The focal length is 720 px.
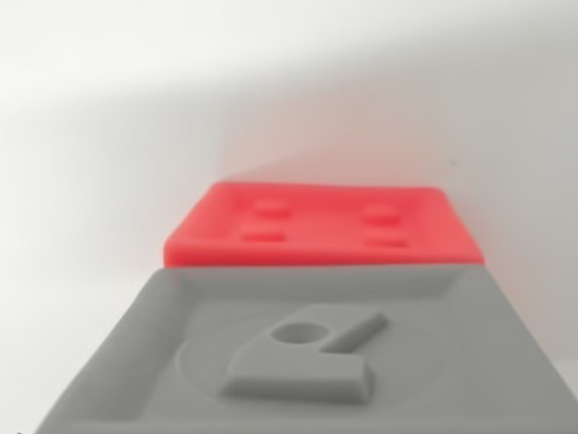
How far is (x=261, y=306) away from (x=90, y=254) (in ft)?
0.275

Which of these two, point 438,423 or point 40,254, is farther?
point 40,254

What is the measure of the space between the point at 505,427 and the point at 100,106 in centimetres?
12.7

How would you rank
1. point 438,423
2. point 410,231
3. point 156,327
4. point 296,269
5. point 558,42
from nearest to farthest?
point 438,423, point 156,327, point 296,269, point 410,231, point 558,42

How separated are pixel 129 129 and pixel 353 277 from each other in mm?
78

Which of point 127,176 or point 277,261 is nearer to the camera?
point 277,261

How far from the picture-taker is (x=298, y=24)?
0.163m

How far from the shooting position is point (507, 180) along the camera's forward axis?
167 millimetres

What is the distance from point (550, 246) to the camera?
0.169 m

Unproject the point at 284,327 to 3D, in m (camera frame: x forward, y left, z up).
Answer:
(0.097, 0.001, -0.015)

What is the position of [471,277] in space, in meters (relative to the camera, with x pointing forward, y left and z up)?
(0.114, -0.029, -0.010)

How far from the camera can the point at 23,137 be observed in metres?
0.172

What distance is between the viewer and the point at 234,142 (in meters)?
0.169

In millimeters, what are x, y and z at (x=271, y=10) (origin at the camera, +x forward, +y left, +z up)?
(162, 4, 45)

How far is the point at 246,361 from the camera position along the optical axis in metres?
0.087

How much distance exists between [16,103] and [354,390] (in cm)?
12.2

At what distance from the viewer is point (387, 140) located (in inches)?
6.56

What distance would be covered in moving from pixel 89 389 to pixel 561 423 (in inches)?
2.01

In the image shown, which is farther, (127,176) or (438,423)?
(127,176)

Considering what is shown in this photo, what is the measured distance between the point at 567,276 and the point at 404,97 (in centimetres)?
5.8

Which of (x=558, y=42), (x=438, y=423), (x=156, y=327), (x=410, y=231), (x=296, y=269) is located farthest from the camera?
(x=558, y=42)

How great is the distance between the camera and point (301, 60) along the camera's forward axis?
16.4 centimetres

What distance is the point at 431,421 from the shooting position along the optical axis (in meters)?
0.073
